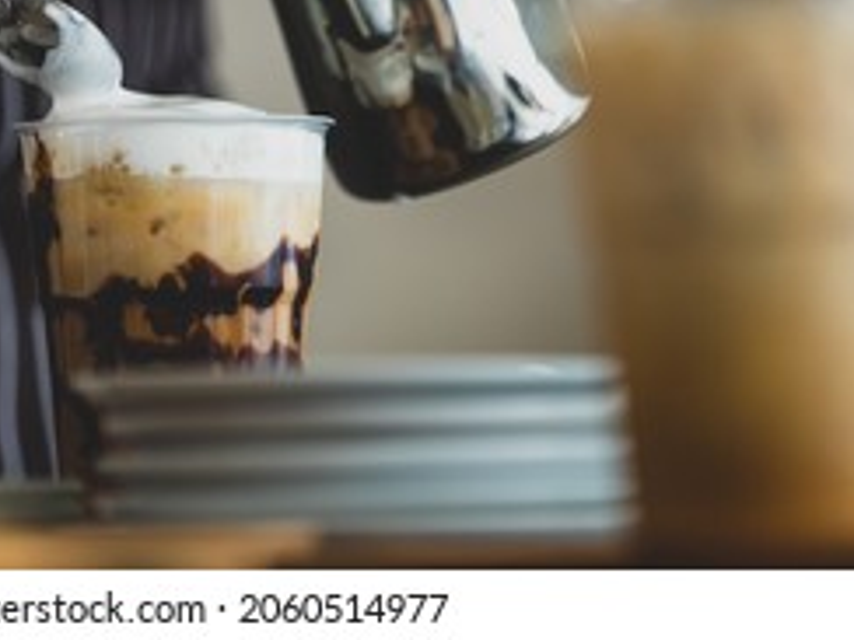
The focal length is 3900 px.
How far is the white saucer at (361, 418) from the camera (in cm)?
91.4
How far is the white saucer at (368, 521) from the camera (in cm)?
90.6
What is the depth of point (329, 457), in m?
0.912
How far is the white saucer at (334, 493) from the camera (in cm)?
91.2
